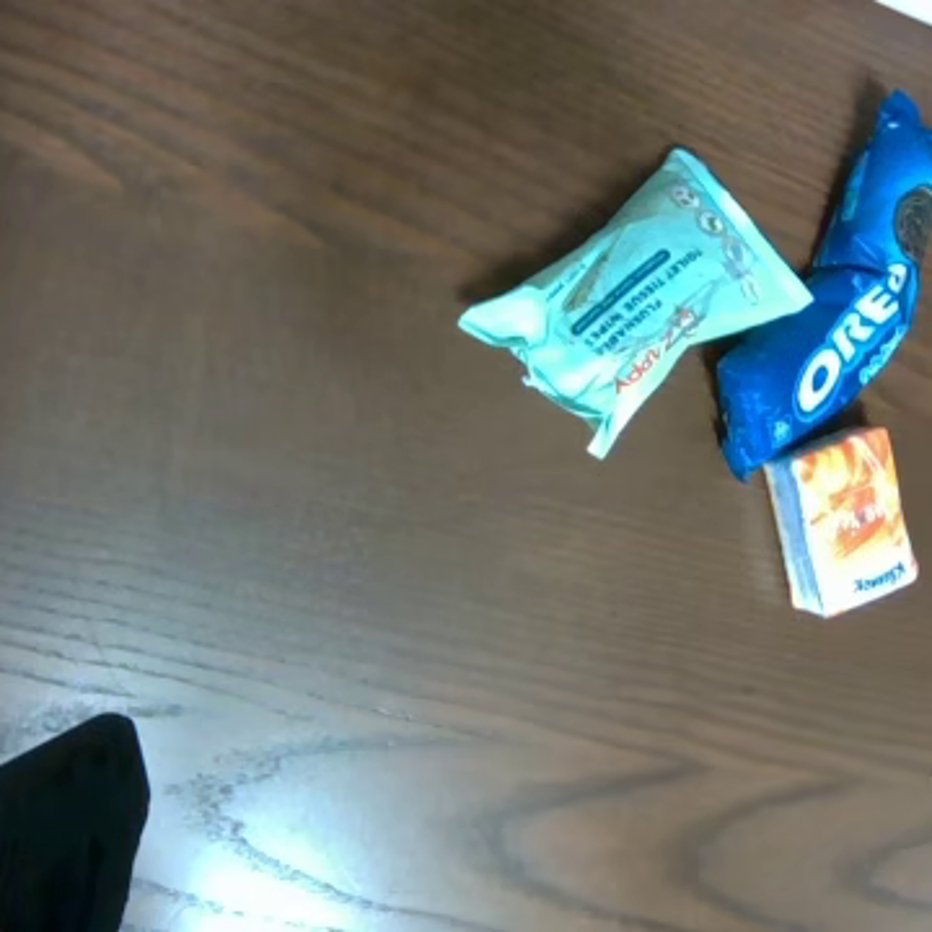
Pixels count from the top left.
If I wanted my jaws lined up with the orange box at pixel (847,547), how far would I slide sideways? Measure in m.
0.133 right
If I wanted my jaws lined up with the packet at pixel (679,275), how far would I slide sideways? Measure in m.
0.053 right
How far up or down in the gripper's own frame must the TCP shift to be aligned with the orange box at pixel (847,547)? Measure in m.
0.119 down
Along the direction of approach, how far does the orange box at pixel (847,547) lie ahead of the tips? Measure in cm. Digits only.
24.1
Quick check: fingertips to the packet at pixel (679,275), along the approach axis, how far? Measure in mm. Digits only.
249
